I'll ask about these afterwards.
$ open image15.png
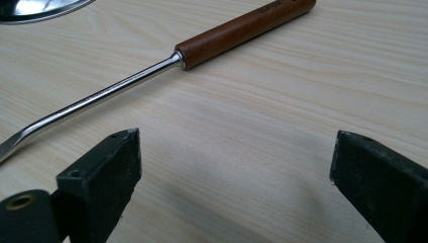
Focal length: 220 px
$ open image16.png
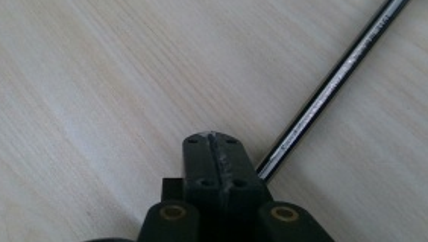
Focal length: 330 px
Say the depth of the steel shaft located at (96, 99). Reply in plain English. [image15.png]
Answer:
It's roughly 0.134 metres from the lens.
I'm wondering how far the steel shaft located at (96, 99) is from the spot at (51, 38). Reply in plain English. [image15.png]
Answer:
I get 0.101 metres.
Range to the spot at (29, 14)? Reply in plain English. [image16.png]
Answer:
About 0.135 metres.
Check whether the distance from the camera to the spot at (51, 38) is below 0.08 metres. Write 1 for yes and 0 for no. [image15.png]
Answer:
0
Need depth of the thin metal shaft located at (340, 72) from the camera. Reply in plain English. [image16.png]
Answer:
Its depth is about 0.122 metres.
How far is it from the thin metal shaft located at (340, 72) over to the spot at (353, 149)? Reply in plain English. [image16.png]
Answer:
It's about 0.027 metres.
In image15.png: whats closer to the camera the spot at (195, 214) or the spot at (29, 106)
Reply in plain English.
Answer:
The spot at (195, 214) is nearer.
